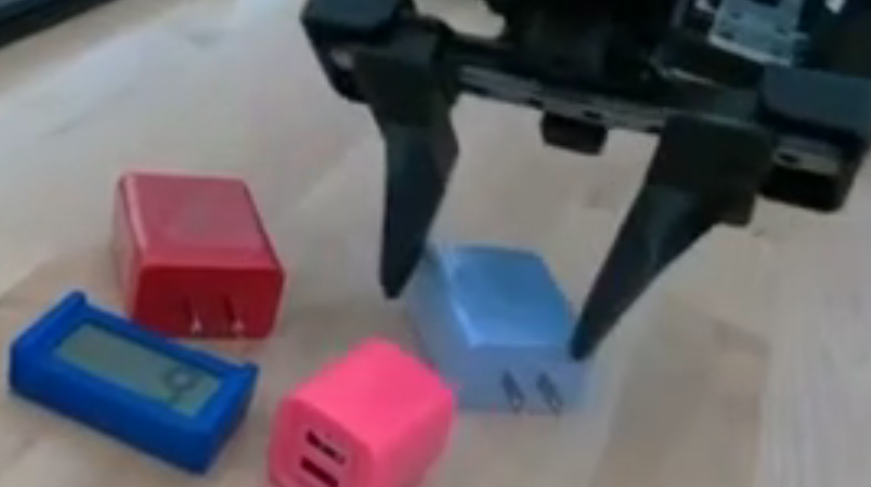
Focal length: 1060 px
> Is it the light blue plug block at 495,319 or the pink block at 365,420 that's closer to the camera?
The pink block.
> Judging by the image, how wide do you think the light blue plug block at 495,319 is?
Around 4.9 centimeters.
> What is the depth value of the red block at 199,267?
Around 31.9 centimeters.
